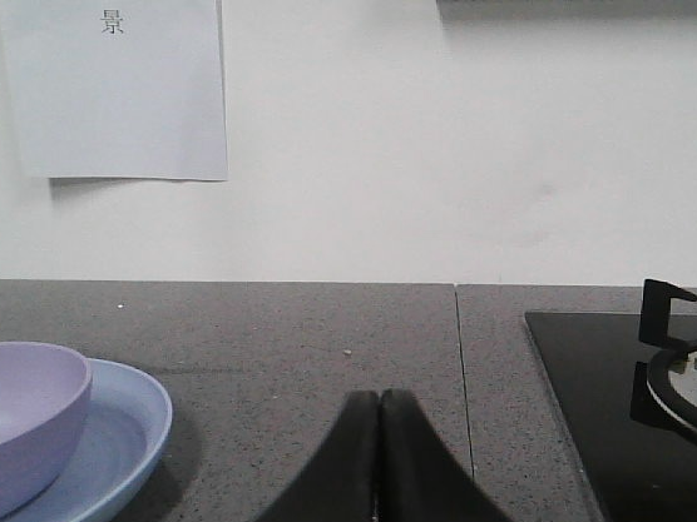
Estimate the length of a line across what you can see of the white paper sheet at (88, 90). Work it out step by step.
Actual size ≈ 20.6 cm
Edges: (11, 90), (222, 90)
Apparent size = 222 − 11 = 211 px
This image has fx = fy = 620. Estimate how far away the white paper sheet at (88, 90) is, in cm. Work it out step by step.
Depth = focal length × actual size / apparent size = 620 × 20.6 / 211 = 60.5 cm
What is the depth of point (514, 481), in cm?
33.6
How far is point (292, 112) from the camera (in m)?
0.635
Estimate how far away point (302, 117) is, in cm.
63.5
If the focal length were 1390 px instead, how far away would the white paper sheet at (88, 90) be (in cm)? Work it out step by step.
Depth = focal length × actual size / apparent size = 1390 × 20.6 / 211 = 135.7 cm
